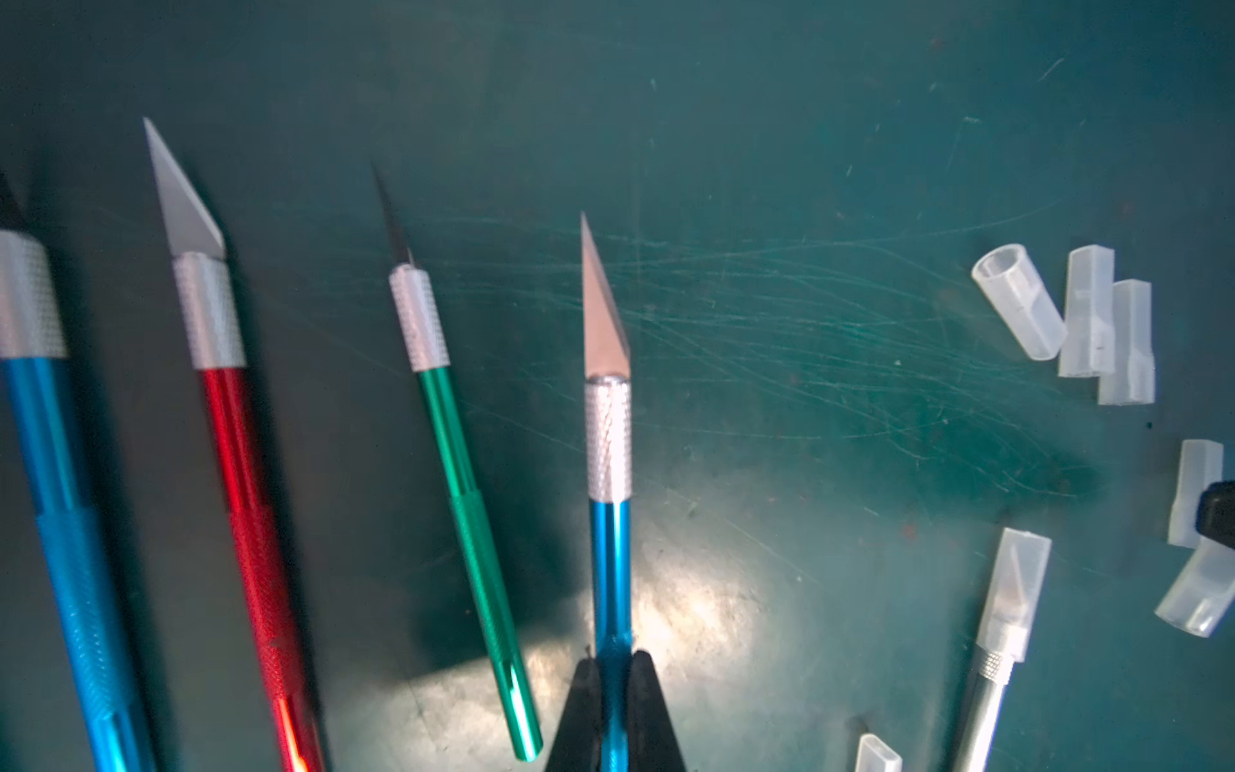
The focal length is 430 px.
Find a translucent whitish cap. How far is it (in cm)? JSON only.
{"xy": [1018, 574], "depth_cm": 14.2}
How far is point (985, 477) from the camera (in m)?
0.143
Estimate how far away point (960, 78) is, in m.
0.125
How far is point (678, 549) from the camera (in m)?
0.118
